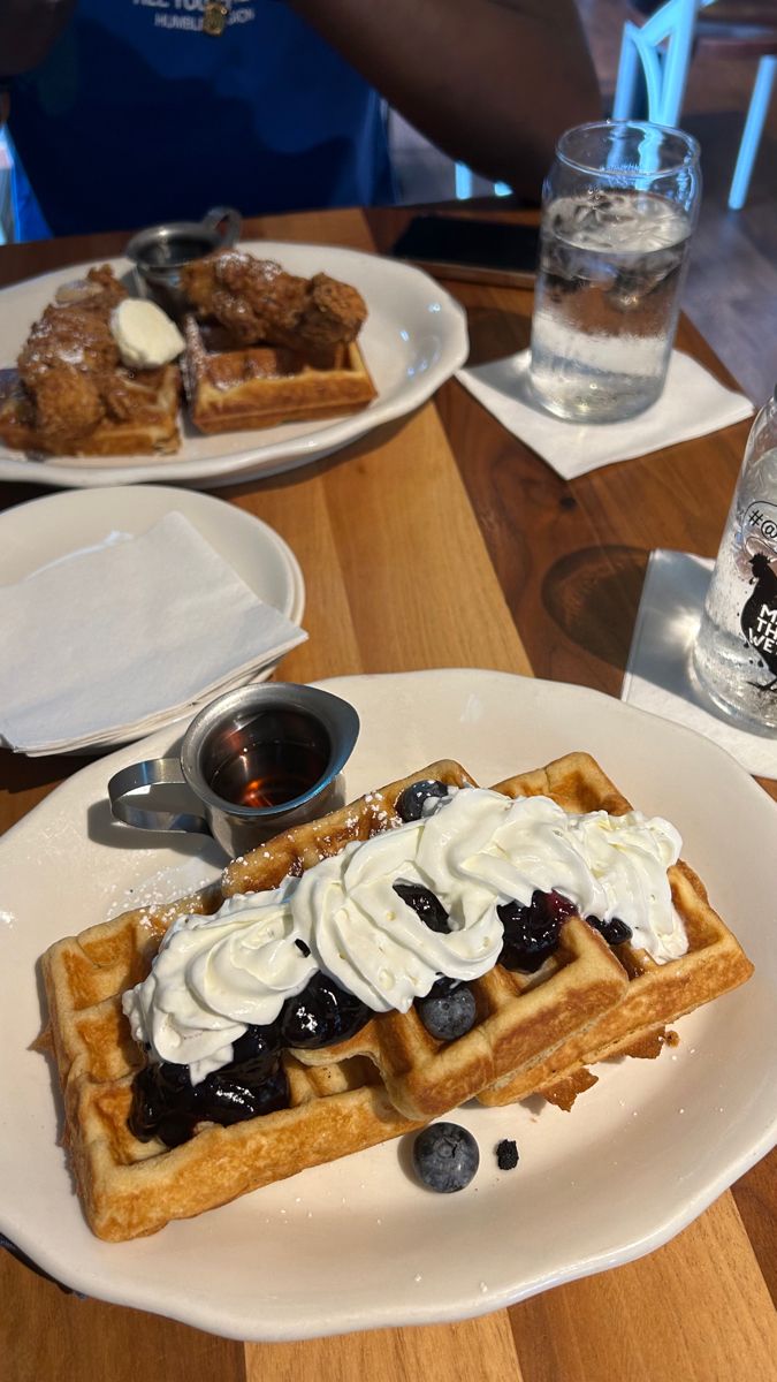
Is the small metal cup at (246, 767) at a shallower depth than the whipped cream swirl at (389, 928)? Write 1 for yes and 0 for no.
0
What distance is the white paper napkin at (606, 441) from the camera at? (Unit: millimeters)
670
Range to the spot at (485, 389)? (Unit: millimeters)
709
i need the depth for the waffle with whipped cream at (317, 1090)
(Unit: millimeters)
396
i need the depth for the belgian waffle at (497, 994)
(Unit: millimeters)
391
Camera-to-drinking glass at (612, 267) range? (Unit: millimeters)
615
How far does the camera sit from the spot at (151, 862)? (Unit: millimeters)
472
